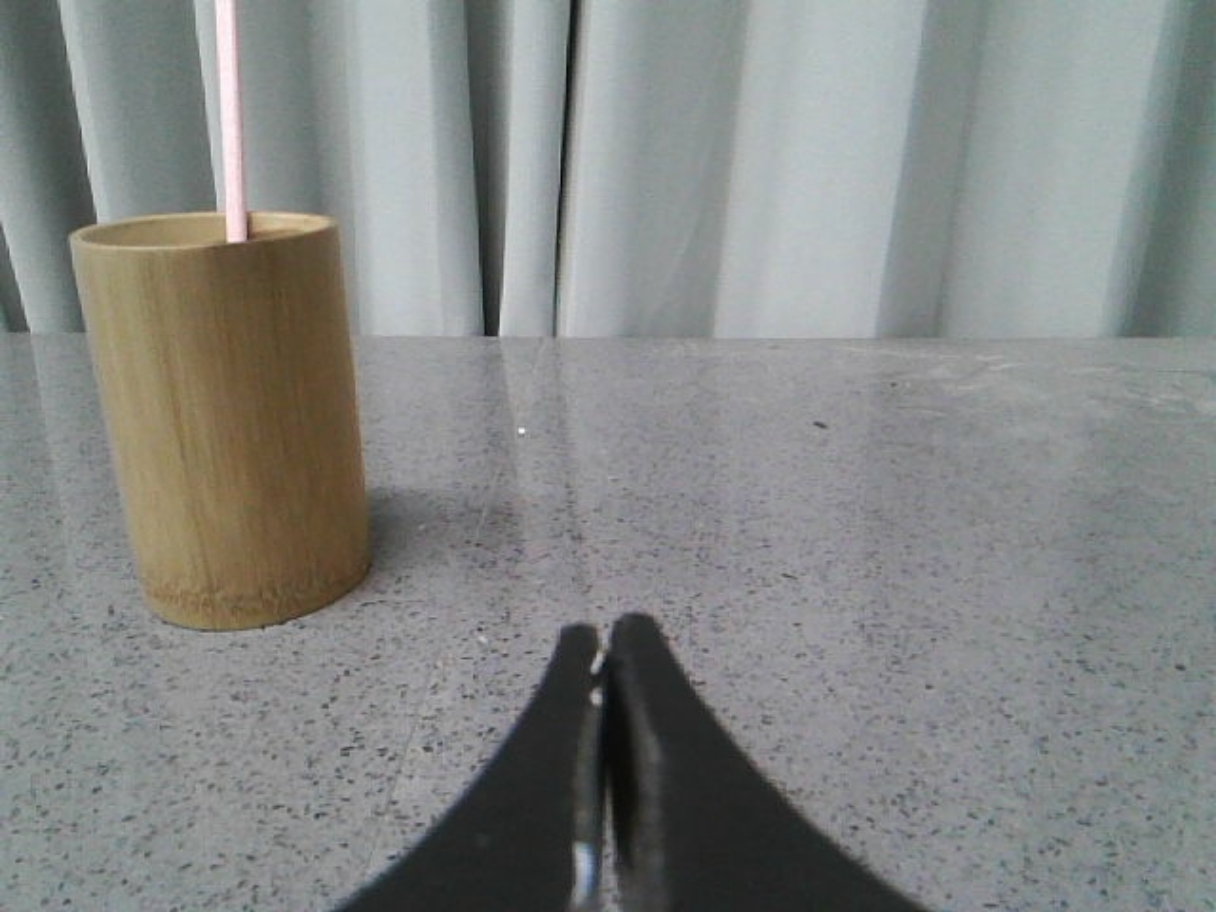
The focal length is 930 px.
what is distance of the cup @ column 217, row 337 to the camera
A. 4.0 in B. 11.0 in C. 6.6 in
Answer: B
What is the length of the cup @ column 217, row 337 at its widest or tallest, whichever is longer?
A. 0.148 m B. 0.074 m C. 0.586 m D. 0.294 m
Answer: A
